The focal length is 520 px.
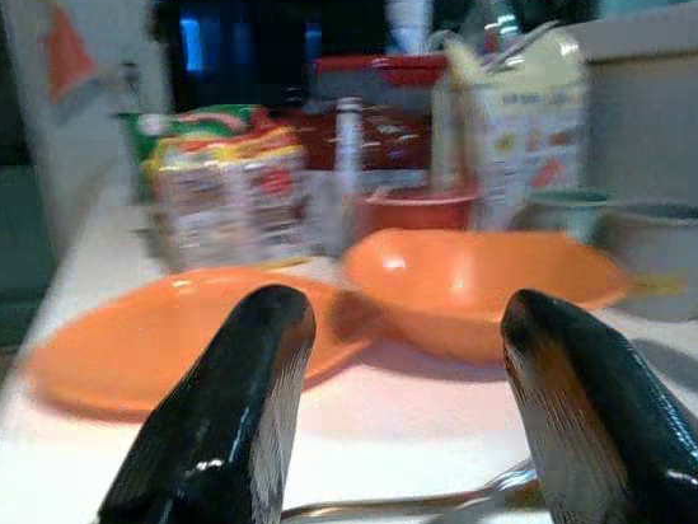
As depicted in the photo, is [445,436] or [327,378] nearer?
[445,436]

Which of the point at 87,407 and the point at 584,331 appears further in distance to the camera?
the point at 87,407

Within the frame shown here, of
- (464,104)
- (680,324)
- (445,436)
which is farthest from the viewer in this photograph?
(464,104)

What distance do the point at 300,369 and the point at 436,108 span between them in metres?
0.511

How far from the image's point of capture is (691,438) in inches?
2.31

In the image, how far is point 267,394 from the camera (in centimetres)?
6.8

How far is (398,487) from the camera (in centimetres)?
23.7

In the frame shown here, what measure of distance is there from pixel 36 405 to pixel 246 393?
0.312 metres

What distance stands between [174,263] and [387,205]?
0.737ft

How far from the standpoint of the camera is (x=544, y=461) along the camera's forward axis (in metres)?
0.084

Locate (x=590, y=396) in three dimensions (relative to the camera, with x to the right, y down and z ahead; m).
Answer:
(0.032, 0.018, 0.066)

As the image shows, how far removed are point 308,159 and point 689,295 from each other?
37.8 cm

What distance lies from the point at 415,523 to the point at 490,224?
0.364 meters

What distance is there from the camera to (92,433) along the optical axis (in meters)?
0.287

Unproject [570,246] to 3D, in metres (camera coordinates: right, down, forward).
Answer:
(0.177, -0.013, 0.406)

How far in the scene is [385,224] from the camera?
0.476 m

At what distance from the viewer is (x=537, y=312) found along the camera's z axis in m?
0.086

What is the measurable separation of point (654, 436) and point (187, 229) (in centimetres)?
49.2

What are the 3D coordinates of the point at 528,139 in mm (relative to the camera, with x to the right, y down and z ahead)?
(186, -127, 528)

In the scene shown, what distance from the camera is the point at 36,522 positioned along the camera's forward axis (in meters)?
0.228

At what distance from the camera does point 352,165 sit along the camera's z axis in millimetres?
556

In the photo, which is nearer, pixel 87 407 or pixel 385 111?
pixel 87 407

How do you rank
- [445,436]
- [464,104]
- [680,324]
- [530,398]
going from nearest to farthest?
[530,398]
[445,436]
[680,324]
[464,104]
